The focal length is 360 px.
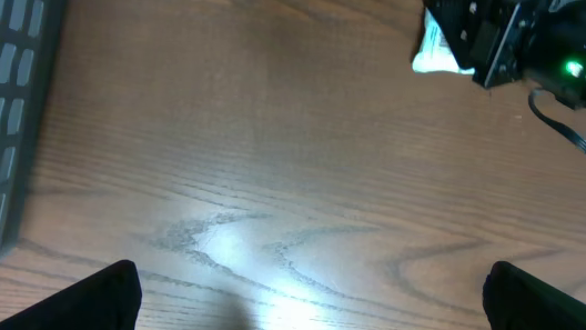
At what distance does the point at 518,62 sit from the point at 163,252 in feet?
1.085

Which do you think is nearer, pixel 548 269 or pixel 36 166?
pixel 36 166

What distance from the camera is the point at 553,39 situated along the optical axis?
21.9cm

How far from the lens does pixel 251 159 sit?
13.08 inches

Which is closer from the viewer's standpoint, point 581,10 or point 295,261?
point 581,10

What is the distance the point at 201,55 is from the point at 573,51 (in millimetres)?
277

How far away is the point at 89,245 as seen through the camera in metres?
0.333

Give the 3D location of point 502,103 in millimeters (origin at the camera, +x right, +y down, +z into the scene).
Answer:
(204, -60, 338)

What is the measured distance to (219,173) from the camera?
0.332 m

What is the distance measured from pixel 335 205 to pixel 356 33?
0.523ft

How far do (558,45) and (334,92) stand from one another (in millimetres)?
173

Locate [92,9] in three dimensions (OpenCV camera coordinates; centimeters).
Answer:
(-17.0, -13.2, 31.0)

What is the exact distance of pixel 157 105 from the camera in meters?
0.322

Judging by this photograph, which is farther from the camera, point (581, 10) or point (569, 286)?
point (569, 286)

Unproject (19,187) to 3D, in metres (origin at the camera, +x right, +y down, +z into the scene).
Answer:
(-0.227, 0.018, 0.309)

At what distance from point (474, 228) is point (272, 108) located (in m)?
0.231

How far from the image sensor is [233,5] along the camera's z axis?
0.315m

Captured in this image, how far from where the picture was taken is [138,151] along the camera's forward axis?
0.326 meters

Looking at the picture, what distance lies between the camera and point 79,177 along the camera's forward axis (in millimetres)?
326

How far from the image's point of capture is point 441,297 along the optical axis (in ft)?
1.174

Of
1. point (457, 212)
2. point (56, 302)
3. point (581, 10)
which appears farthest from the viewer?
point (457, 212)

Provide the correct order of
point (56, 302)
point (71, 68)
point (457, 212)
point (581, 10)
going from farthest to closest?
point (457, 212) > point (71, 68) > point (581, 10) > point (56, 302)

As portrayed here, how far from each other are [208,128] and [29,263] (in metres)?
0.199
